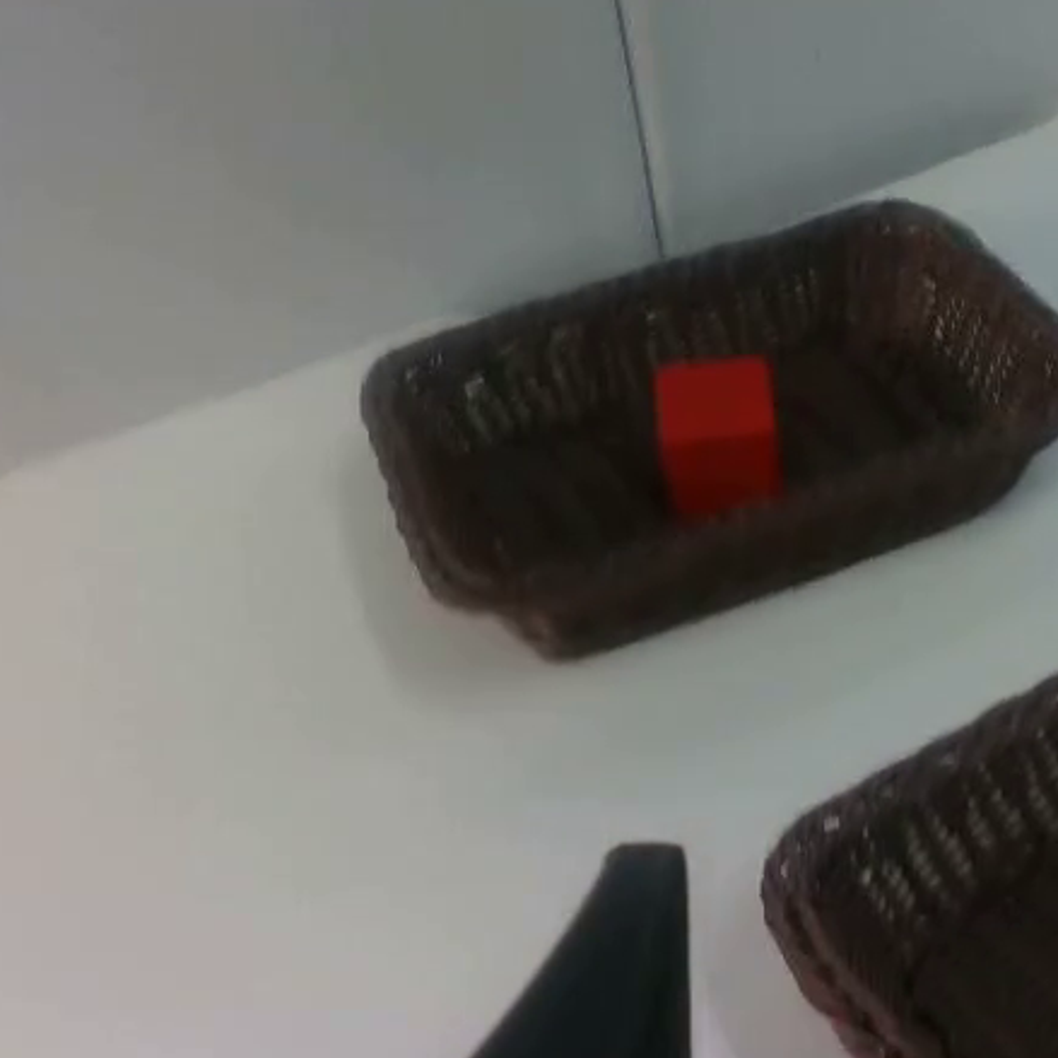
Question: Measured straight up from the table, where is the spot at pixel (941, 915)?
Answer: It's 18 mm up.

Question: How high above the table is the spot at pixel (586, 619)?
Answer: It's 30 mm up.

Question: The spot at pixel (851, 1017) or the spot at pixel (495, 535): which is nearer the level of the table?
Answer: It's the spot at pixel (495, 535).

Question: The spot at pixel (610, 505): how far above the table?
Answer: It's 16 mm up.

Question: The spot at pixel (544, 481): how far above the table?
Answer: It's 15 mm up.

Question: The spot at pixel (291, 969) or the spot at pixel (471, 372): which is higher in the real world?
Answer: The spot at pixel (471, 372) is higher.

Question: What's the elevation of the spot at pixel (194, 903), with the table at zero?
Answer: It's 0 mm up.

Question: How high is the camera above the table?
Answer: It's 449 mm up.

